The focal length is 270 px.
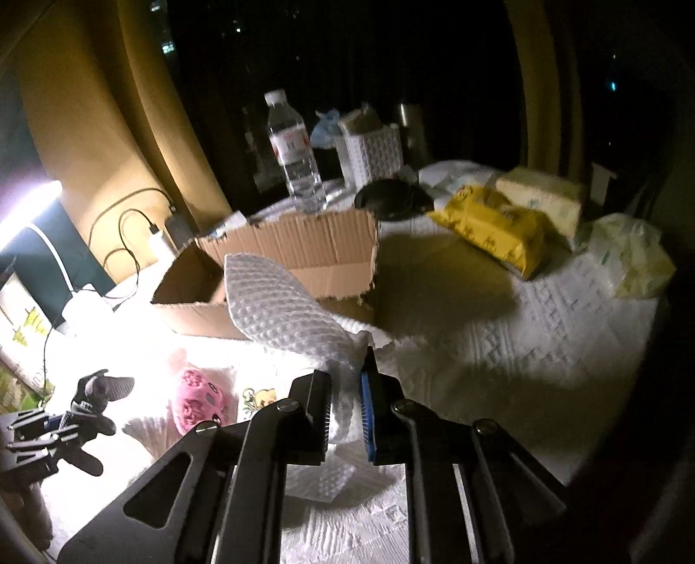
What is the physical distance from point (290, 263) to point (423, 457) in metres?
0.301

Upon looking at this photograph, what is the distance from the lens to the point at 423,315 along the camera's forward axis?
0.248 meters

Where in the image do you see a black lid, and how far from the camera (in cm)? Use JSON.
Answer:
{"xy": [391, 200], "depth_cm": 36.2}

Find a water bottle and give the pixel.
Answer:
(296, 152)

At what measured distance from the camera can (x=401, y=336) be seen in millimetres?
237

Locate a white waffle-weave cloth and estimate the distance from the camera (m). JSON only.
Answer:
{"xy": [282, 304], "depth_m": 0.107}

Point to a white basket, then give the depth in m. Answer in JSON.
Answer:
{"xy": [374, 152], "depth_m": 0.418}

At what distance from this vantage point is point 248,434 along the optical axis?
0.201 ft

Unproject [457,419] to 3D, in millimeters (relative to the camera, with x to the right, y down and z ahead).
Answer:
(84, 101, 168)

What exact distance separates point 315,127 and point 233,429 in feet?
1.749

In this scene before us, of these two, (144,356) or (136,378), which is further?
(144,356)

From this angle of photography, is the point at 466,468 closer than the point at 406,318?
Yes

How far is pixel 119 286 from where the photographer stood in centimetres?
41.5

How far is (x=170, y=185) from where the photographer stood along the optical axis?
0.378 metres

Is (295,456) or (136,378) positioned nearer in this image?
(295,456)

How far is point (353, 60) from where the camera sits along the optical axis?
42.3 centimetres

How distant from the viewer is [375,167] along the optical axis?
43.4cm

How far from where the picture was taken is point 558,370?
166 millimetres

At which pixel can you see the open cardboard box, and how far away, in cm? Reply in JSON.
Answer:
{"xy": [304, 256], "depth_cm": 32.5}

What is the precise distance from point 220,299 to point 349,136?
1.067 ft

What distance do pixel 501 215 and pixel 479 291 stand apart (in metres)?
0.090

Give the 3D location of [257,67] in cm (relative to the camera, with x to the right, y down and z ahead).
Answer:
(-17.3, -43.0, 38.4)
